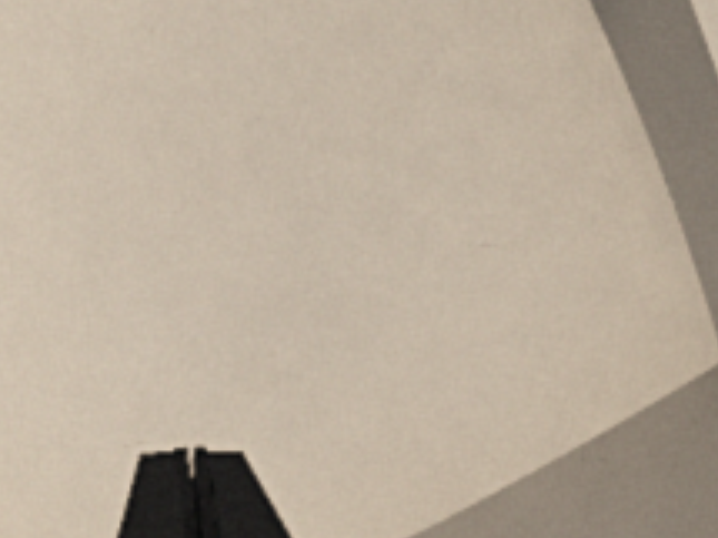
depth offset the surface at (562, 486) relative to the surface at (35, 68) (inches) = 2.6
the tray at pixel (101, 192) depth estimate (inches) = 6.4
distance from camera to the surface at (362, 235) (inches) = 7.0
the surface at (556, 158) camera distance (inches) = 7.0
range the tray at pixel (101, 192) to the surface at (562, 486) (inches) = 4.8
